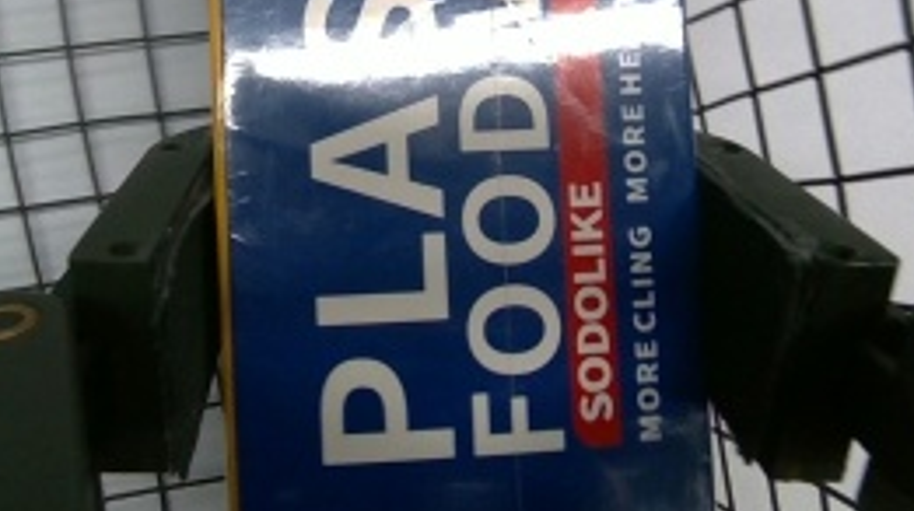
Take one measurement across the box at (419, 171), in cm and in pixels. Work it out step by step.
Actual size ~ 4.7 cm
Edge pixels: (223, 179), (692, 160)
Apparent size = sqrt((692 - 223)**2 + (179 - 160)**2) = 469 px
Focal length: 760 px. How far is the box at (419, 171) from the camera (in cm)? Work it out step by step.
Depth = focal length * actual size / apparent size = 760 * 4.7 / 469 = 7.6 cm
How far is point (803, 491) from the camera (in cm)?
14.5
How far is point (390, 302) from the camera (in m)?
0.07
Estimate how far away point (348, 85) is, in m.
0.07
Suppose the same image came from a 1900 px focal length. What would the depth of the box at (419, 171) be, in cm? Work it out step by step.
Depth = focal length * actual size / apparent size = 1900 * 4.7 / 469 = 19.0 cm
